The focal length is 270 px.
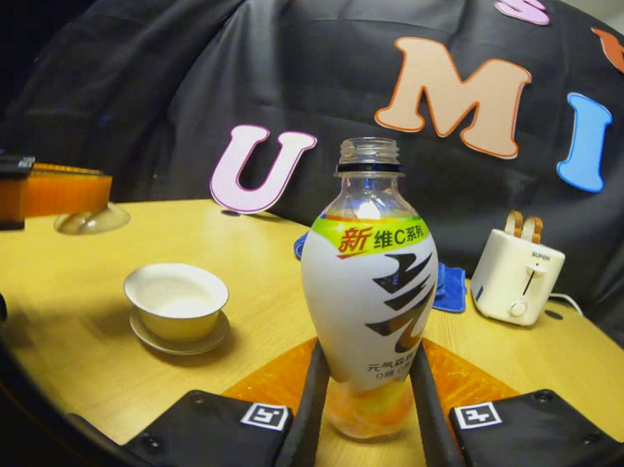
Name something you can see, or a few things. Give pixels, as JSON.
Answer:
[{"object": "lid", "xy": [91, 218]}, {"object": "uncapped water bottle", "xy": [373, 286]}, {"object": "open white teacup", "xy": [176, 302]}]

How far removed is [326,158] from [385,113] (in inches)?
7.73

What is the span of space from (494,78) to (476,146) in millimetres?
216

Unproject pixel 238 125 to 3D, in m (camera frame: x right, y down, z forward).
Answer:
(-0.238, -0.358, 0.706)

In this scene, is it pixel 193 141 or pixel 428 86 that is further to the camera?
pixel 193 141

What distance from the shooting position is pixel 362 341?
0.094 meters

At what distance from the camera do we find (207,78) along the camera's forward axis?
2.276 feet

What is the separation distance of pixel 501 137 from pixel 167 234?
28.83 inches

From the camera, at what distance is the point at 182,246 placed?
414mm

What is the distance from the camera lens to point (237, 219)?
0.671m

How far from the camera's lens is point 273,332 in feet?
0.864

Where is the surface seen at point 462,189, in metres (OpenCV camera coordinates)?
(0.333, -0.114, 0.510)

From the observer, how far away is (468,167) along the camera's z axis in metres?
0.491

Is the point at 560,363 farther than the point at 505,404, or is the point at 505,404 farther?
the point at 560,363

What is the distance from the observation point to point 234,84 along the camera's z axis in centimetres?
67.6

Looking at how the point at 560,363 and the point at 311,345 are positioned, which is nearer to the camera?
the point at 311,345

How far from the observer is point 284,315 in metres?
0.302

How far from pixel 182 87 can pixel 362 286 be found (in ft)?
3.341
